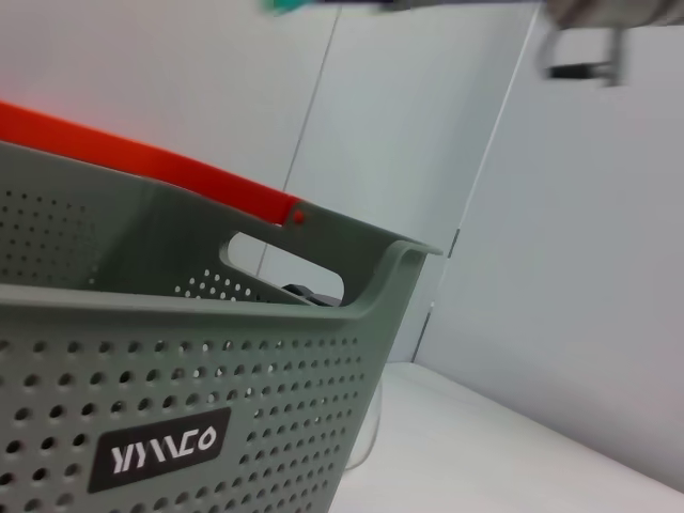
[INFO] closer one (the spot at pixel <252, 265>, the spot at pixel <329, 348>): The spot at pixel <329, 348>
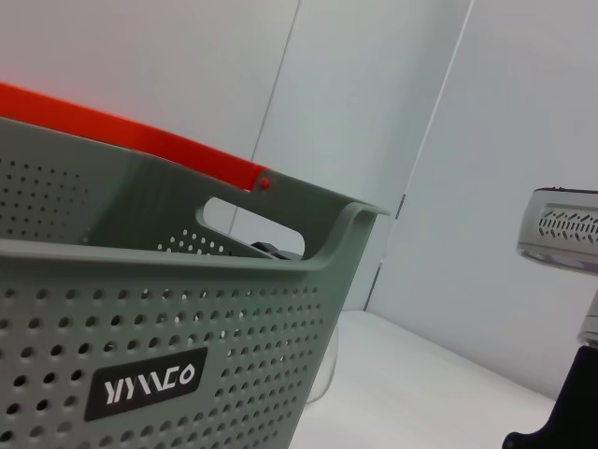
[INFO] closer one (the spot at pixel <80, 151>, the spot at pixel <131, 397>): The spot at pixel <131, 397>
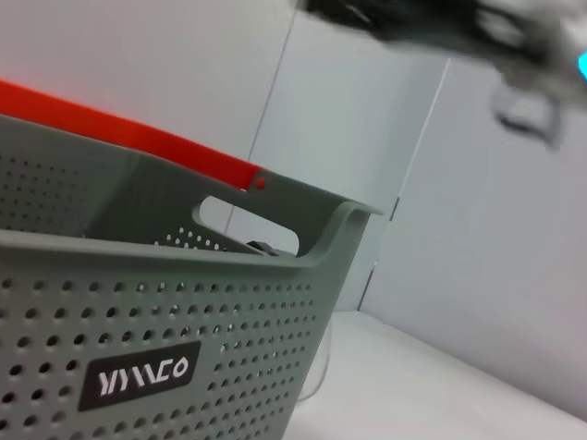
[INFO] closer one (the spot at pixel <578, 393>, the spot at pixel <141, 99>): The spot at pixel <141, 99>
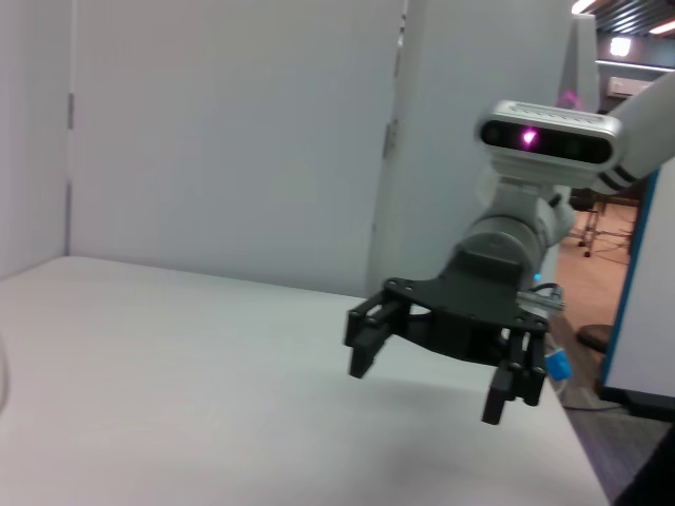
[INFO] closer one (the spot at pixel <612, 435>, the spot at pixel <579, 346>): The spot at pixel <612, 435>
